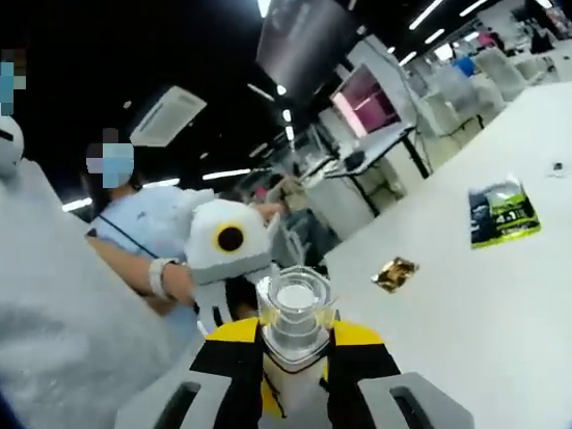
<question>Guess how far the small gold sachet at pixel column 397, row 272 is from the lens.</question>
<answer>0.31 metres</answer>
<question>Is the camera closer to pixel column 392, row 228 than to pixel column 430, row 66?</question>
<answer>yes</answer>
<question>What is the depth value of pixel column 379, row 108?</question>
<answer>0.61 metres</answer>
